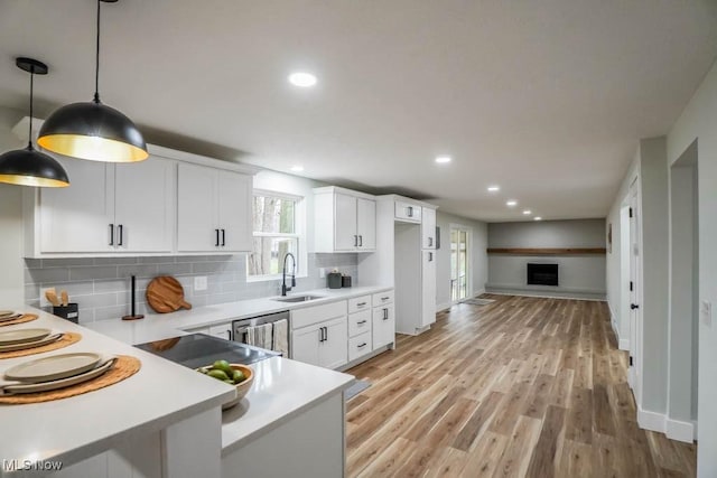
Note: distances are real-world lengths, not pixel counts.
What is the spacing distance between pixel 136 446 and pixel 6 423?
0.32 m

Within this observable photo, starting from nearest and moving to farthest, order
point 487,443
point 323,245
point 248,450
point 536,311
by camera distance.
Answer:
point 248,450
point 487,443
point 323,245
point 536,311

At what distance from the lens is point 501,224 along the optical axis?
38.4ft

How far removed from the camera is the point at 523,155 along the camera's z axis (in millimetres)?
3480

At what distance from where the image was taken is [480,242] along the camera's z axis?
11172 mm

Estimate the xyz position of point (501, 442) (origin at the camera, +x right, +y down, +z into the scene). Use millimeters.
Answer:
(1065, 1520, 2715)

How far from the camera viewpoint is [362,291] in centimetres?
466

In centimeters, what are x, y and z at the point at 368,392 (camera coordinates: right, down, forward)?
(10, 153, 364)

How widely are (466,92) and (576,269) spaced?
10.3 meters

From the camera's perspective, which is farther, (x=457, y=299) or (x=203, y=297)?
(x=457, y=299)

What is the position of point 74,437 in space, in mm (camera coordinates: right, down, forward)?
(-575, 401, 737)

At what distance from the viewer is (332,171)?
423 centimetres

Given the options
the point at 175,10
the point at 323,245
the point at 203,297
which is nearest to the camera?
the point at 175,10

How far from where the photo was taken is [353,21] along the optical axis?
1464 millimetres

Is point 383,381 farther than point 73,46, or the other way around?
point 383,381

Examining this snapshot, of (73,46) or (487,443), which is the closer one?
(73,46)

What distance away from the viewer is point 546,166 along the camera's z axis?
3928 mm

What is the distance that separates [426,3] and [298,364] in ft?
5.18

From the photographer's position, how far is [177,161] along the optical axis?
293cm

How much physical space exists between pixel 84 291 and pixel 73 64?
161 cm

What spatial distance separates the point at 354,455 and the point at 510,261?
33.5 feet

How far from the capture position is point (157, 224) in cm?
279

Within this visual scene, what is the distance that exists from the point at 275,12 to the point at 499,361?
461 cm
